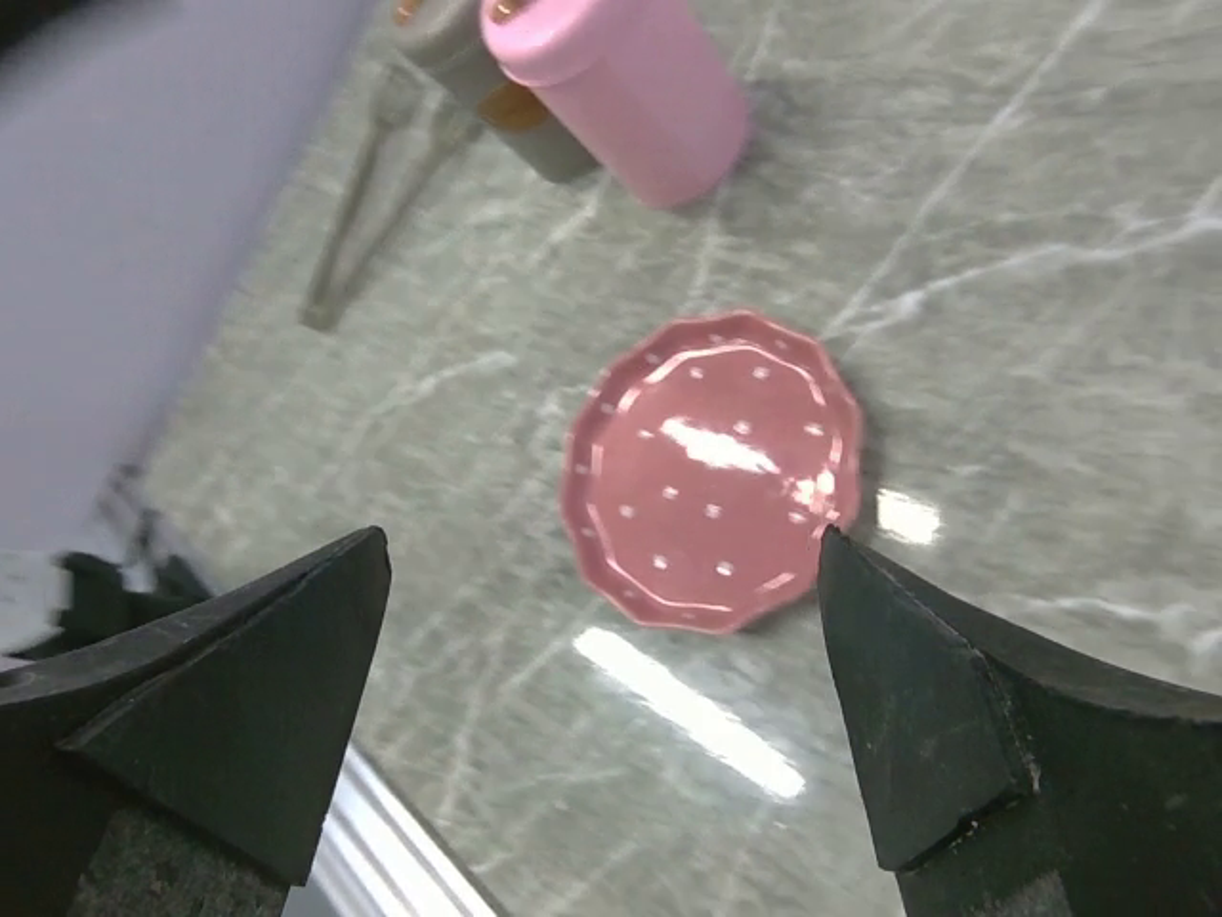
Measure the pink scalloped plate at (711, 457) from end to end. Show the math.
Actual size ≈ 19.0 cm
Opposite edges: (694, 629), (731, 314)
Size in the image = √((731 − 694)² + (629 − 314)²) = 317 px
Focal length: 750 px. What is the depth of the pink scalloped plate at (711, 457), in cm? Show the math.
Distance from the camera = focal length × actual size / size in the image = 750 × 19.0 / 317 = 45.0 cm
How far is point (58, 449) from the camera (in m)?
0.823
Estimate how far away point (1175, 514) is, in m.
0.334
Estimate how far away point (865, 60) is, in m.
0.484
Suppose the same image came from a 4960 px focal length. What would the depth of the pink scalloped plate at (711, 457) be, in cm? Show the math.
Distance from the camera = focal length × actual size / size in the image = 4960 × 19.0 / 317 = 297.3 cm
